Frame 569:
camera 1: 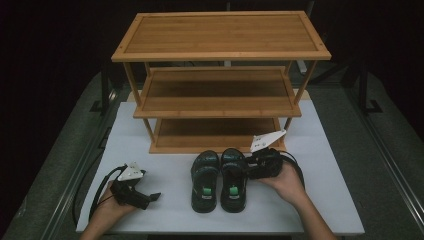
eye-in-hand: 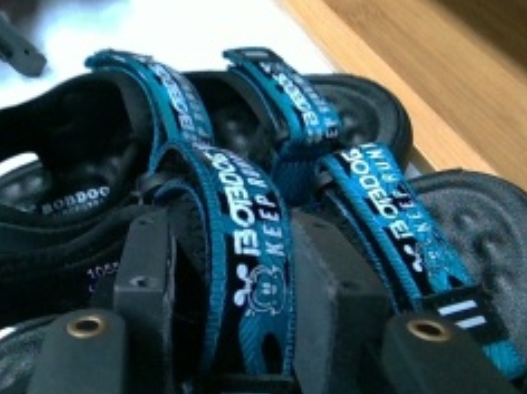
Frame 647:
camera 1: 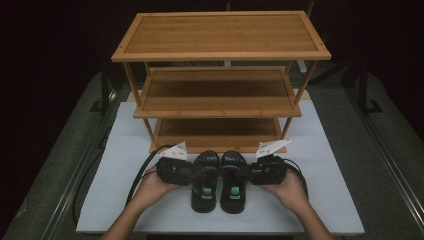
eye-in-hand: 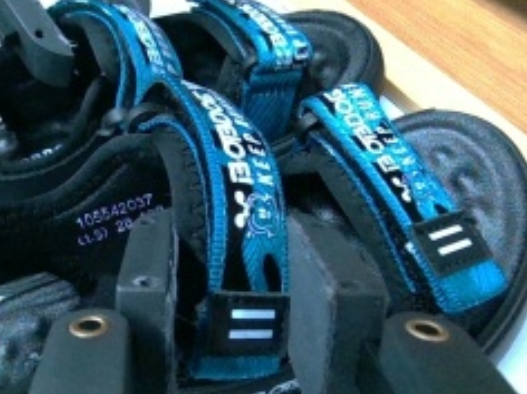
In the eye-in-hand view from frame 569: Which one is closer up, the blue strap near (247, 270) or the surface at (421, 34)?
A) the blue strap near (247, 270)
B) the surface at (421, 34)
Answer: A
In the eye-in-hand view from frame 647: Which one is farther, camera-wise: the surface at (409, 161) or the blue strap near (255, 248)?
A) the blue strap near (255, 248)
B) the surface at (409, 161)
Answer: B
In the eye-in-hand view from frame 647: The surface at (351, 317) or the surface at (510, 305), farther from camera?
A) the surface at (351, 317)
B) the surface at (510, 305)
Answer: B
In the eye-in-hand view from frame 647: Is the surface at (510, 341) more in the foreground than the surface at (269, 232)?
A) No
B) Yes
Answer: A
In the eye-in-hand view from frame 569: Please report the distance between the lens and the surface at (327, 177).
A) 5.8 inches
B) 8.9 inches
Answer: A
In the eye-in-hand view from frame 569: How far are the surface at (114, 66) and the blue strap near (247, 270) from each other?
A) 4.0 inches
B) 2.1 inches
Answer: A
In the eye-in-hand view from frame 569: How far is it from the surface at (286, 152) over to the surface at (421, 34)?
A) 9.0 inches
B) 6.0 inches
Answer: B
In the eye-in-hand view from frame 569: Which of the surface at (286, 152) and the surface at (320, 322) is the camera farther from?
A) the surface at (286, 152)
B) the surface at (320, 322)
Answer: A
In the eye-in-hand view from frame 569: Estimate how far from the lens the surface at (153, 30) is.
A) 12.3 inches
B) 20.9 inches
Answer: A
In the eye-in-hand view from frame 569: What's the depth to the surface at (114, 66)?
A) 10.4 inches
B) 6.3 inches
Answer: B
